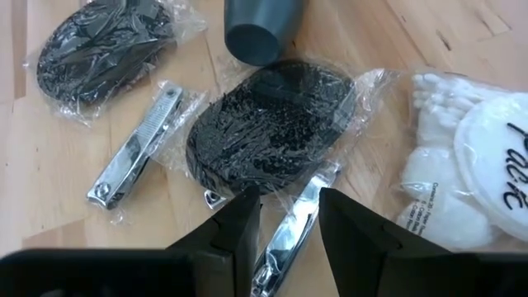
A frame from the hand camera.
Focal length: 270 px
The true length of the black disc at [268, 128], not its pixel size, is 92 millimetres.
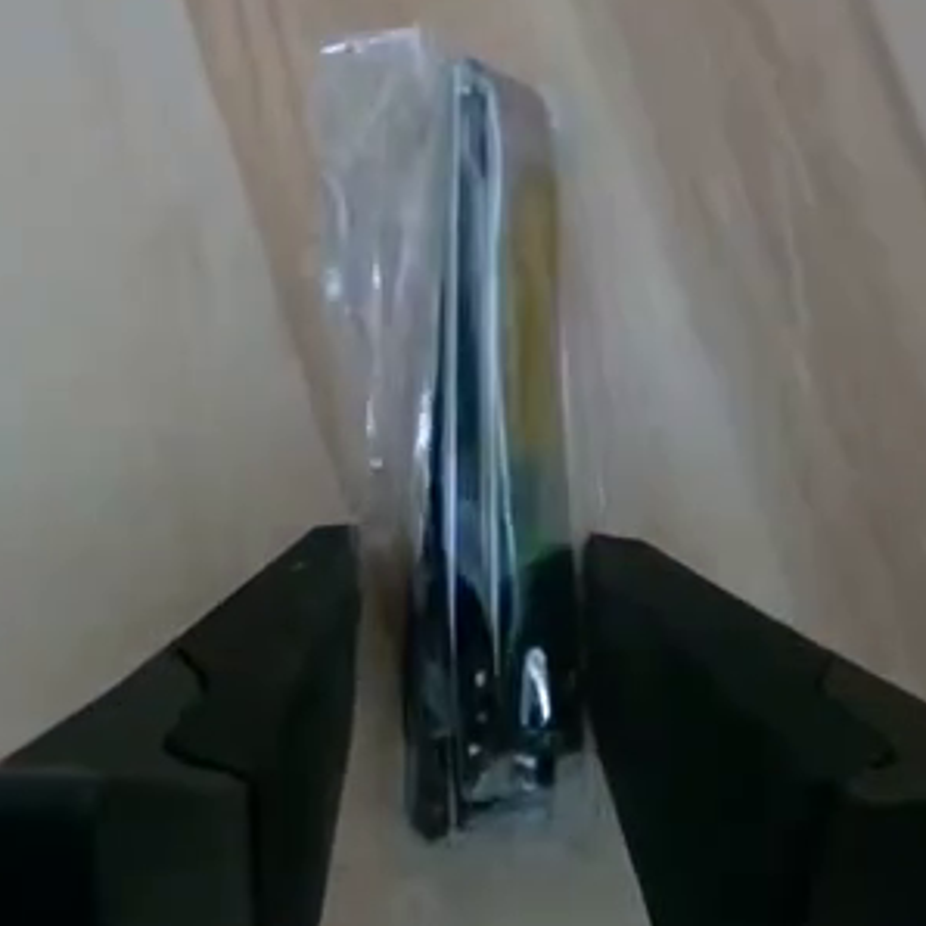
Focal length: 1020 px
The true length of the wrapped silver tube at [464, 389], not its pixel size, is 74 millimetres.
